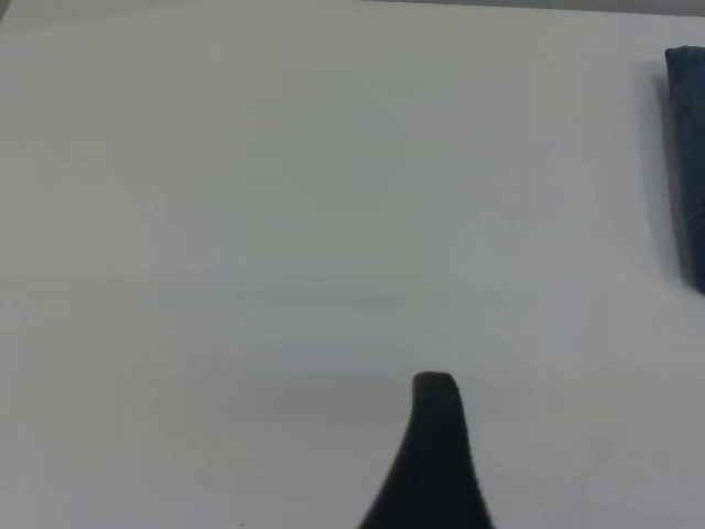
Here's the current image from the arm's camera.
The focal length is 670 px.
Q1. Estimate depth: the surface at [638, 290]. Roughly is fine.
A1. 520 mm

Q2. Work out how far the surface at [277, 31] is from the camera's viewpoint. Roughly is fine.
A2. 682 mm

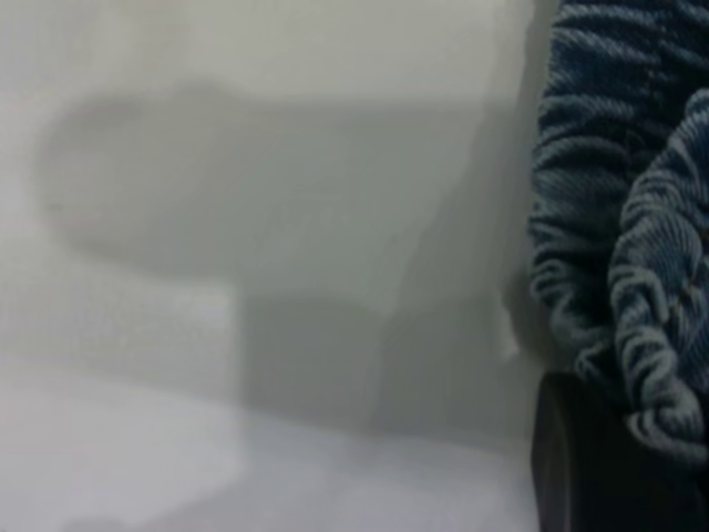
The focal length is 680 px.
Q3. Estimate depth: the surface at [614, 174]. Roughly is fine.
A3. 126 mm

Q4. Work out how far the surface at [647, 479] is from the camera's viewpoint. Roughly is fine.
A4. 93 mm

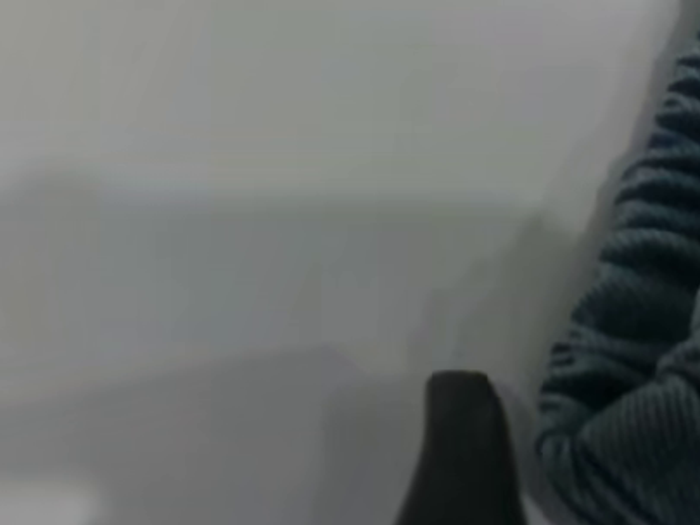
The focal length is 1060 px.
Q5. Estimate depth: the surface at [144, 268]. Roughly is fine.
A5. 158 mm

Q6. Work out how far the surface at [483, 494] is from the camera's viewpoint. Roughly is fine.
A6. 99 mm

